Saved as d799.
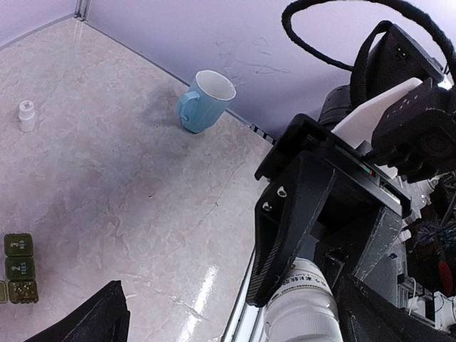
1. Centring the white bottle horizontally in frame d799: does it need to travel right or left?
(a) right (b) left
(b) left
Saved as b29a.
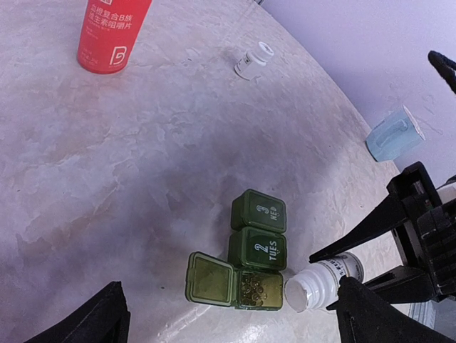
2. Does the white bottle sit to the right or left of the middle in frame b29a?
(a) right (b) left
(a) right
